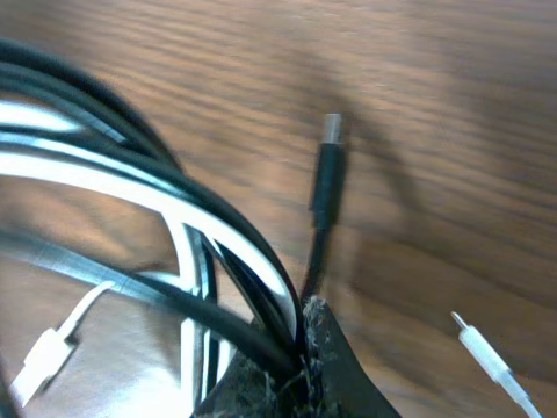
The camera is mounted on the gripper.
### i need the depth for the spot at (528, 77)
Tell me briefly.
15.4 centimetres from the camera.

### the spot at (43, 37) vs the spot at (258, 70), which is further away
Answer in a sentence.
The spot at (43, 37) is the farther one.

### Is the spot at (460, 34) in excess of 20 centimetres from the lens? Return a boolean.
false

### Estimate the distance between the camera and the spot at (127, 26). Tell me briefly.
Somewhere near 19.6 centimetres.

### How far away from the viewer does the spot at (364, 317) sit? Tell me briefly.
Roughly 14.4 centimetres.

